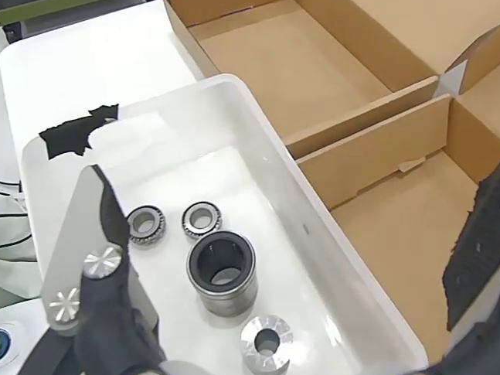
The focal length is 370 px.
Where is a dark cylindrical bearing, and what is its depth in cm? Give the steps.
Location: (221, 260)
Endpoints: (189, 276), (255, 271)
Size in the image = √((255 − 189)² + (276 − 271)²) = 66 px
Real size ≈ 4.9 cm
Depth = focal length × real size ÷ size in the image = 370 × 4.9 ÷ 66 = 27.5 cm
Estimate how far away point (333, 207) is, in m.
0.381
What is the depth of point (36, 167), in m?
0.304
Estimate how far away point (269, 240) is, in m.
0.360
